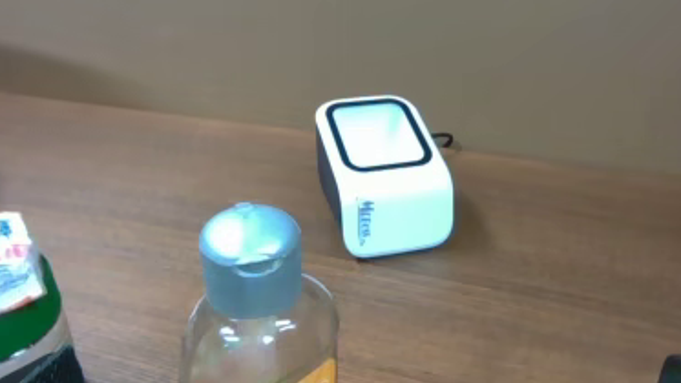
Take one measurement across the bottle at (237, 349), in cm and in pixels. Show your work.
True span ≈ 5.1 cm
Edges: (183, 349), (336, 349)
Apparent span = 336 - 183 = 153 px
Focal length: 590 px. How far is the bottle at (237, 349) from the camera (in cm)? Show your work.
Depth = focal length × true span / apparent span = 590 × 5.1 / 153 = 19.7 cm
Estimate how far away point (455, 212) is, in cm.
51.9
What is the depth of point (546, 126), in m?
0.604
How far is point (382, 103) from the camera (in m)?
0.507
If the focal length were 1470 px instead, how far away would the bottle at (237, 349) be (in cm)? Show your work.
Depth = focal length × true span / apparent span = 1470 × 5.1 / 153 = 49.0 cm
